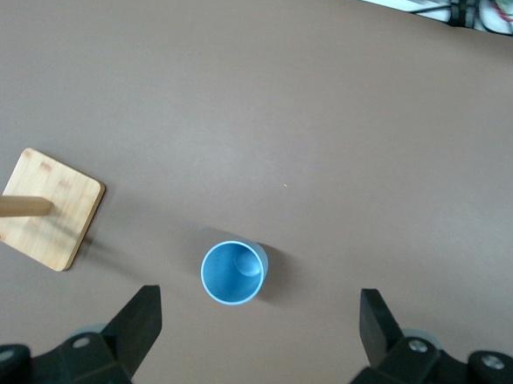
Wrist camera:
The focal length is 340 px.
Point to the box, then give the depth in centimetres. Not in view
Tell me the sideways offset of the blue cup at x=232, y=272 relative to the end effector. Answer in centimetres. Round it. 6 centimeters left
